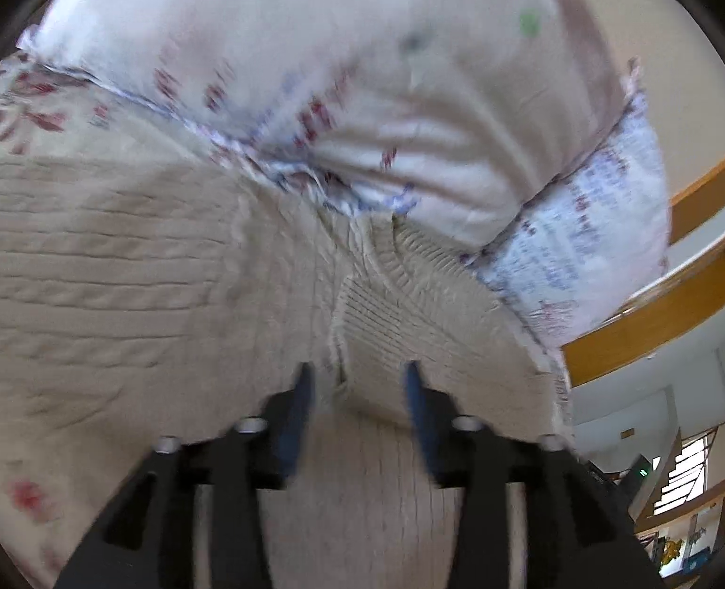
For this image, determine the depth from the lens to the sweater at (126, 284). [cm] The depth is 9.6 cm.
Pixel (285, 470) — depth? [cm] About 6.8 cm.
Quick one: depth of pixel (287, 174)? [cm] 19.2 cm from the camera.
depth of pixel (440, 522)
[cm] Approximately 14.4 cm.
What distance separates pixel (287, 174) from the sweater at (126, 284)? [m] That's roughly 0.135 m.
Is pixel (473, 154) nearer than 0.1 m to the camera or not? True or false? false
